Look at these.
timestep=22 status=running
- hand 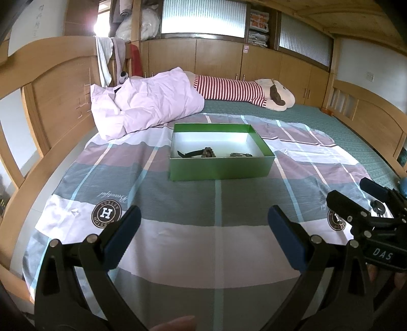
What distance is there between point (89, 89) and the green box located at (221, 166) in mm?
about 643 mm
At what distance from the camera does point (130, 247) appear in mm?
about 236 mm
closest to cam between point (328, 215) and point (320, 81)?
point (328, 215)
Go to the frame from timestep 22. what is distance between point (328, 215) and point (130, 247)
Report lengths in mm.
about 481 mm
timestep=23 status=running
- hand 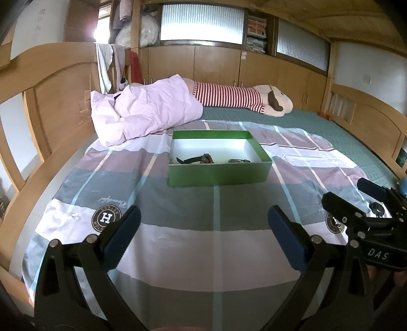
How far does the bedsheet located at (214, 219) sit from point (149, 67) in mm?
about 1254 mm
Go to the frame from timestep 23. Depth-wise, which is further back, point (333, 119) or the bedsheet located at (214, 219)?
point (333, 119)
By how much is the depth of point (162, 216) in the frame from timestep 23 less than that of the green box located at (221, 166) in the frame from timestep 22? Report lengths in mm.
63 mm
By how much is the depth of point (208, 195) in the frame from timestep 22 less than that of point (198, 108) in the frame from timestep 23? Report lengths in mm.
401 mm
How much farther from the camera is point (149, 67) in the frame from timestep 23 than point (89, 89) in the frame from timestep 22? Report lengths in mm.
570 mm
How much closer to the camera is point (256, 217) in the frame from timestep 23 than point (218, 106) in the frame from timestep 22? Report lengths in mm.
583 mm
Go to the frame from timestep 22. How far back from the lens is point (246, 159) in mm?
about 378 mm
